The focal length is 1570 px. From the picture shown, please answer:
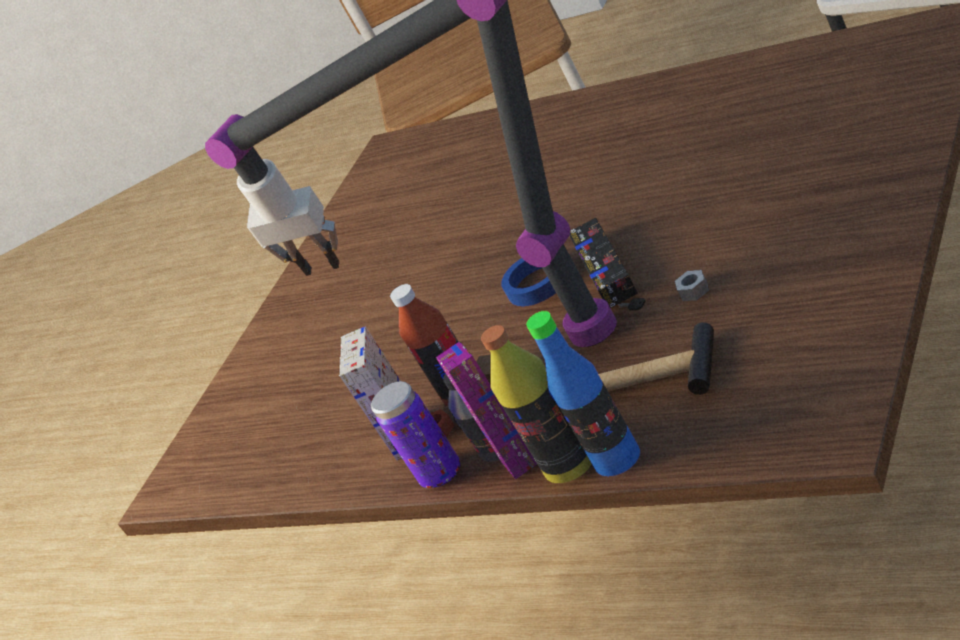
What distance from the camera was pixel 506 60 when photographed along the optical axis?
1857 mm

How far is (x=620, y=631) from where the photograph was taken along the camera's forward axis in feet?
8.479

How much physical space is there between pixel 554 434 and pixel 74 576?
6.228 ft

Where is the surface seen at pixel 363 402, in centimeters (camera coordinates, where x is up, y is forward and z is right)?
(-10.9, 208.6, -15.5)

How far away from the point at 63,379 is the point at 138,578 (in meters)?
1.057

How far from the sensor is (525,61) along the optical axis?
3.322 m

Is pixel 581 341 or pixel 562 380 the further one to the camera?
pixel 581 341

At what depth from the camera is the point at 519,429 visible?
1910 mm

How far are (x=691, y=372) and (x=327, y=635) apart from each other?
122.3 centimetres

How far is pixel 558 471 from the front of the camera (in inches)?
76.15

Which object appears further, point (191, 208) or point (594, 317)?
point (191, 208)

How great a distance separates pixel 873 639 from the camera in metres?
2.336

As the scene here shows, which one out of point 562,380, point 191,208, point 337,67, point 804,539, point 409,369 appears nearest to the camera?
point 562,380

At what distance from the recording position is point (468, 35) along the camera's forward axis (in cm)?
356.8

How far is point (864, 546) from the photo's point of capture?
2.484 metres

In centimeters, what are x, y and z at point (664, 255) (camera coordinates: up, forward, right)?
(9.1, 223.0, 26.2)

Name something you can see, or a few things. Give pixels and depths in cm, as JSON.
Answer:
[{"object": "box", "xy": [602, 263], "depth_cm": 221.9}, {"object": "jar", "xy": [415, 434], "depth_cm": 200.1}]

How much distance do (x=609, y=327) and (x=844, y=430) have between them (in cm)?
43.5
